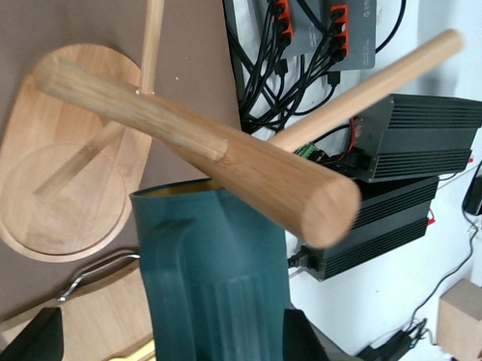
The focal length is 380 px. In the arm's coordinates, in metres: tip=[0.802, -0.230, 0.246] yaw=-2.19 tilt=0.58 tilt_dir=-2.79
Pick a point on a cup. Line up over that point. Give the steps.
Cup: at (213, 263)
Spot straight below the gripper: (172, 331)
Offset right in the image ~ 0.021 m
Offset up in the image ~ 0.030 m
Image right, in the arm's axes = (cos(yaw), sin(yaw)) = (cos(-2.19), sin(-2.19)) = (-0.580, -0.814)
Image up, in the arm's axes = (-sin(yaw), cos(yaw)) = (0.814, -0.580)
Move = offset right * image right + offset up * image up = 0.021 * (-0.580, -0.814) + 0.030 * (0.814, -0.580) = (0.012, -0.034) m
New position = tip + move = (0.802, -0.230) + (0.012, -0.034) = (0.814, -0.264) m
Distance to move = sqrt(0.012**2 + (-0.034)**2) = 0.036 m
Lined up already (within 0.02 m)? 0.036 >= 0.02, so no
